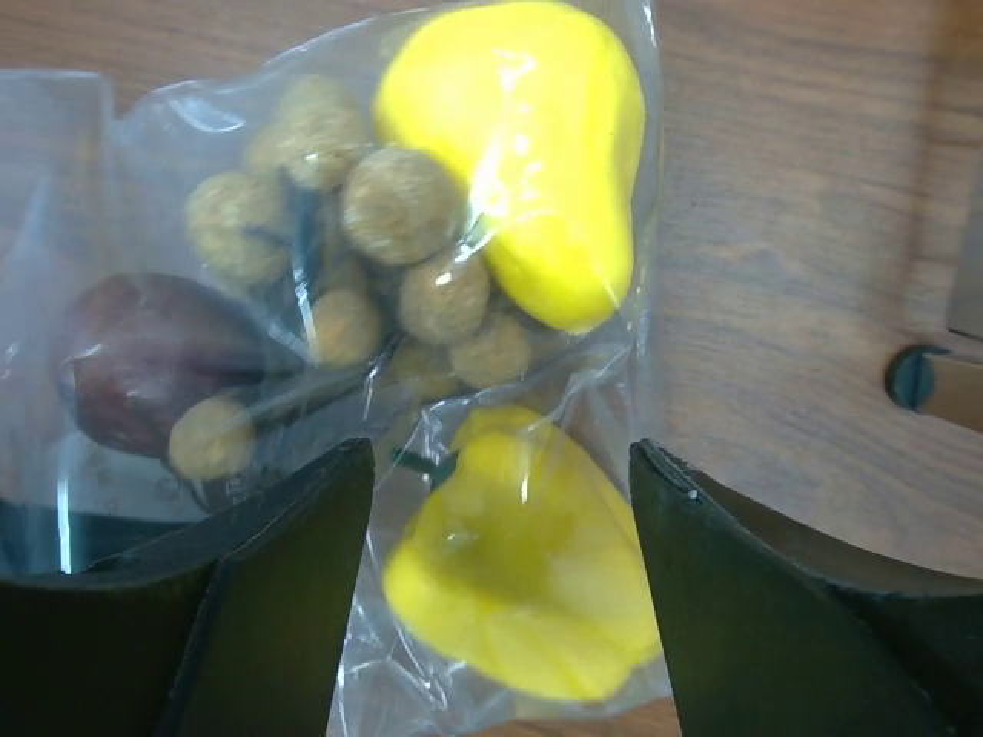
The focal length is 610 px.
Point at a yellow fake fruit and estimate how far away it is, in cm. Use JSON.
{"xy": [519, 92], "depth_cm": 15.8}
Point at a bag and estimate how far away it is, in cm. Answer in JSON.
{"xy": [380, 237], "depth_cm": 16.2}
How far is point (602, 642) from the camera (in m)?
0.172
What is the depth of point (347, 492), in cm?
12.3
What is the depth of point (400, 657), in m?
0.232
